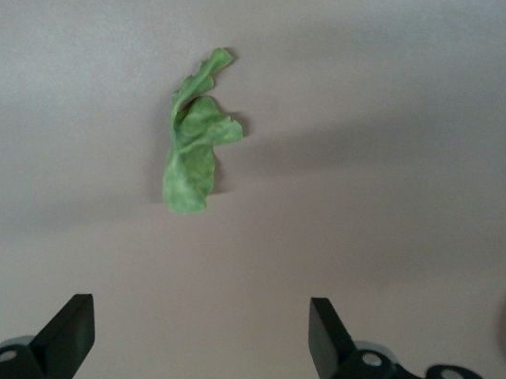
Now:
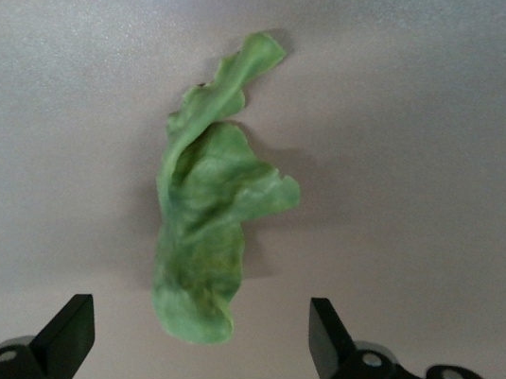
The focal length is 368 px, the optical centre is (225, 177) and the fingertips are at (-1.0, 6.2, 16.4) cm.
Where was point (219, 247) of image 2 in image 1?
[200, 159]
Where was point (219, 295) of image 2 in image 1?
[200, 190]
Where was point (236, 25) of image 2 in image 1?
[209, 45]
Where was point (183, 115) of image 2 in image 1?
[180, 90]
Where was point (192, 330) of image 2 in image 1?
[184, 204]
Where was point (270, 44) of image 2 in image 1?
[224, 53]
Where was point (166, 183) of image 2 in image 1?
[172, 123]
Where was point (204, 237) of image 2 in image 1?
[191, 150]
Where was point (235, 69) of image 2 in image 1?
[206, 66]
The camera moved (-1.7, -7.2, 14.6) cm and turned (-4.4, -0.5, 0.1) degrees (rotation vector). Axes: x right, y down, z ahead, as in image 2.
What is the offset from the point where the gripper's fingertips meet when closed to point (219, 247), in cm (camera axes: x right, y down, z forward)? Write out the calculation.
Same point in image 1: (200, 159)
Lens distortion: small
Without the rotation = (200, 159) rotated by (4.4, 0.5, -0.1) degrees = (203, 131)
Parallax in y = 131 − 247 = -116 px
Pixels from centre = 131 − 177 = -46 px
Depth = (focal length × move down − pixels from centre × move ahead) ÷ parallax = (368 × (-7.2) − (-46) × 14.6) ÷ (-116) = (-2649.6 − (-671.6)) ÷ (-116) = -1978 ÷ (-116) = 17.1 cm
Right of the camera = (x − centre x) × depth ÷ focal length = (219 − 225) × 17.1 ÷ 368 = -0.3 cm
Down from the camera = (y − centre y) × depth ÷ focal length = (247 − 177) × 17.1 ÷ 368 = 3.3 cm
Offset = (right, down, depth) − fingertips = (-0.3, 3.3, 17.1) − (-1.0, 6.2, 16.4) = (0.7, -2.9, 0.7) cm
Between the fingers? no
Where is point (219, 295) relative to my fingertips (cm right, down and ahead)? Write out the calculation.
Same point in image 1: (200, 190)
Lens distortion: small
Without the rotation = (200, 190) rotated by (4.4, 0.5, -0.1) degrees = (203, 162)
Parallax in y = 162 − 295 = -133 px
Pixels from centre = 162 − 177 = -15 px
Depth = (focal length × move down − pixels from centre × move ahead) ÷ parallax = (368 × (-7.2) − (-15) × 14.6) ÷ (-133) = (-2649.6 − (-219)) ÷ (-133) = -2430.6 ÷ (-133) = 18.3 cm
Right of the camera = (x − centre x) × depth ÷ focal length = (219 − 225) × 18.3 ÷ 368 = -0.3 cm
Down from the camera = (y − centre y) × depth ÷ focal length = (295 − 177) × 18.3 ÷ 368 = 5.9 cm
Offset = (right, down, depth) − fingertips = (-0.3, 5.9, 18.3) − (-1.0, 6.2, 16.4) = (0.7, -0.3, 1.9) cm
Between the fingers? no
